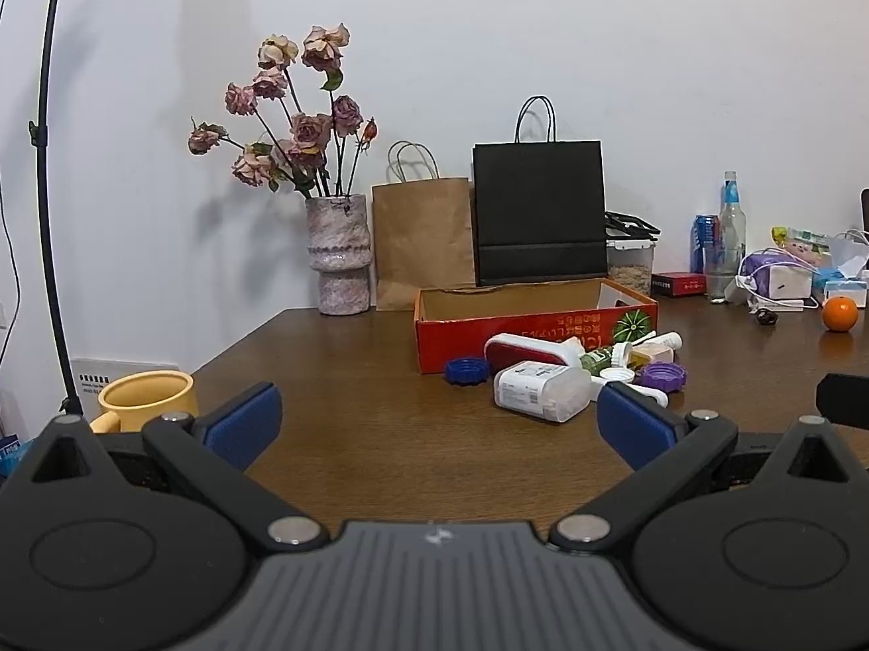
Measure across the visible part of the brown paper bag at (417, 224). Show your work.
Physical size ≈ 20.6 cm
Edges: (373, 226), (471, 222)
Apparent size = √((471 − 373)² + (226 − 222)²) = 98 px
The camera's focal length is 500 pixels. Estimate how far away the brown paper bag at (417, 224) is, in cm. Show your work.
Depth = focal length × physical size ÷ apparent size = 500 × 20.6 ÷ 98 = 105.1 cm
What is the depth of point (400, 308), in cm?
100.0
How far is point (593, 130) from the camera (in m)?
1.017
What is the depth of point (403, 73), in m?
1.020
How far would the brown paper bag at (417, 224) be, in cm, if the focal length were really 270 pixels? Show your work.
Depth = focal length × physical size ÷ apparent size = 270 × 20.6 ÷ 98 = 56.8 cm
